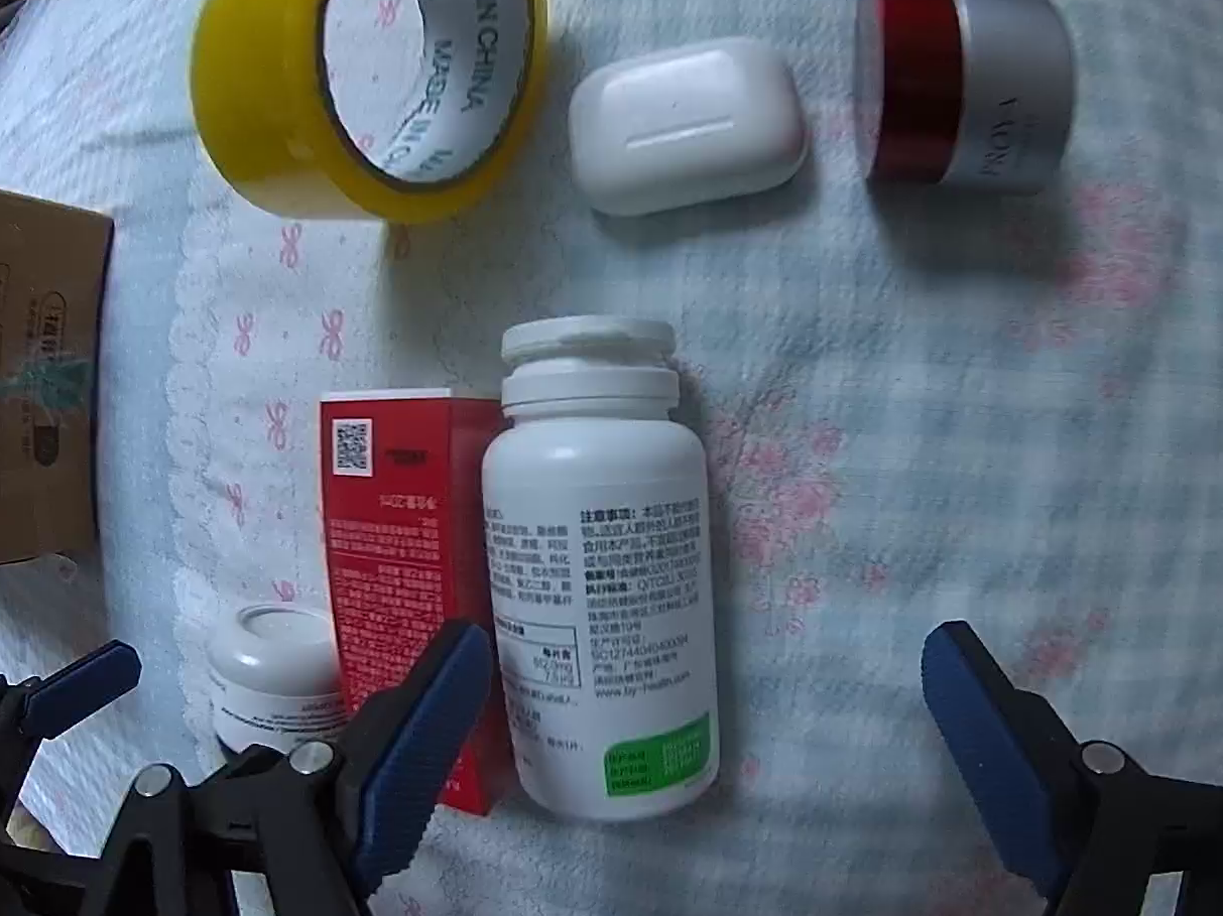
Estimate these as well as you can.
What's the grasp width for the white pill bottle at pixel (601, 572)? 1.8 inches
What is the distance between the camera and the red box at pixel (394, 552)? 4.9 inches
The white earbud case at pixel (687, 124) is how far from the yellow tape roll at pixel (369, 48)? 5.3 inches
